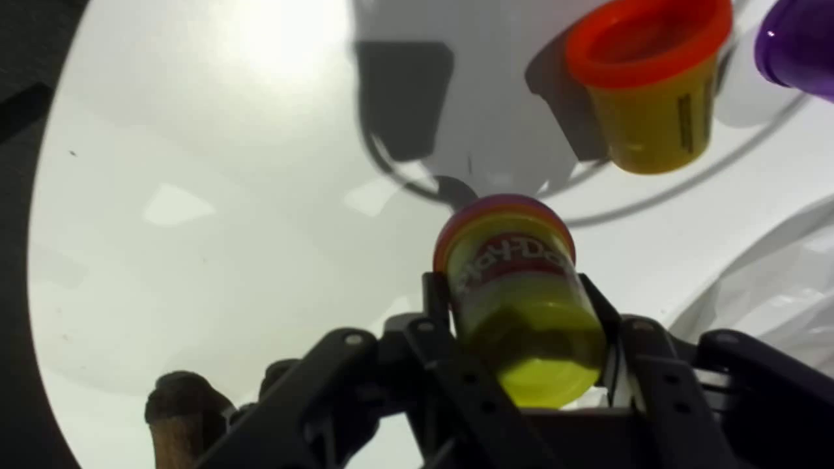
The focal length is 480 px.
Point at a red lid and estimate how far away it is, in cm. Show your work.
Pixel: (641, 40)
Opposite edges: (567, 44), (720, 44)
Size in pixels = 720 − 567 = 153 px
Actual size ≈ 5.1 cm
Distance = focal length × actual size ÷ size in pixels = 480 × 5.1 ÷ 153 = 16.0 cm
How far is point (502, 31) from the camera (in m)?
0.188
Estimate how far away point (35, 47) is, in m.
0.857
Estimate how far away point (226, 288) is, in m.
0.252
